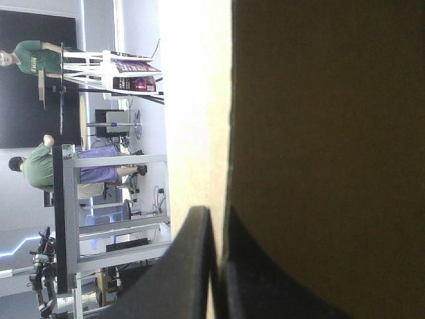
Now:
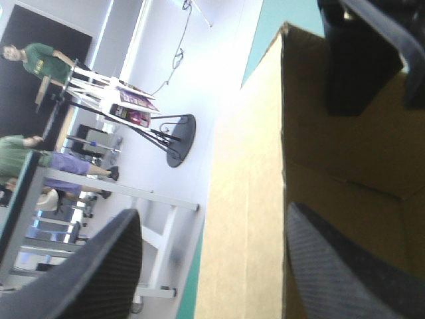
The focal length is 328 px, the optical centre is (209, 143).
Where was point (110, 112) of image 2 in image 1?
[114, 87]
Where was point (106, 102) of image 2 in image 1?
[107, 78]
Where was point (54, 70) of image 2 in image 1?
[50, 63]
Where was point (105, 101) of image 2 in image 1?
[106, 77]
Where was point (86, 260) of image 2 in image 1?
on the gripper
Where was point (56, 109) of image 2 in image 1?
[61, 100]
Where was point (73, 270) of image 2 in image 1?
on the gripper
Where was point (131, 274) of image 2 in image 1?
on the gripper
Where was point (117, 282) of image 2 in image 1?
on the gripper
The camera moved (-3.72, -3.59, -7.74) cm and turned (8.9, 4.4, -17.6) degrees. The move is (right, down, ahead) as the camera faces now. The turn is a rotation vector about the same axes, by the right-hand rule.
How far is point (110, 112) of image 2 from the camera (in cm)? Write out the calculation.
In image 1: (114, 87)
Lens distortion: small
Corrected for the turn = (114, 87) rotated by (-8.9, -4.4, 17.6) degrees = (103, 107)
Disparity in x = 103 - 110 = -7 px, too small to triangulate
Depth ≈ 285.0 cm
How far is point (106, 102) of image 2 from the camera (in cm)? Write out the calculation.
In image 1: (107, 78)
Lens distortion: small
Corrected for the turn = (107, 78) rotated by (-8.9, -4.4, 17.6) degrees = (99, 97)
Disparity in x = 99 - 106 = -7 px, too small to triangulate
Depth ≈ 290.2 cm
